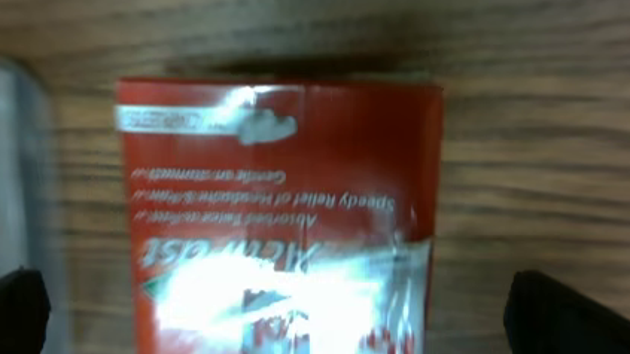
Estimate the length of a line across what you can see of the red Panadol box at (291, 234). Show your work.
Actual size ≈ 5.8 cm
Opposite edges: (131, 234), (432, 234)
Apparent size = 432 - 131 = 301 px
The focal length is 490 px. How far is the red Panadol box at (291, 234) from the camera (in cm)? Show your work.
Distance = focal length × actual size / apparent size = 490 × 5.8 / 301 = 9.4 cm
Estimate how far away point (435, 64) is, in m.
0.122
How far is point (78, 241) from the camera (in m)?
0.151
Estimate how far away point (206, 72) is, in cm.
13.1
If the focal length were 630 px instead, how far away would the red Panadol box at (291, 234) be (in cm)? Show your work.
Distance = focal length × actual size / apparent size = 630 × 5.8 / 301 = 12.1 cm
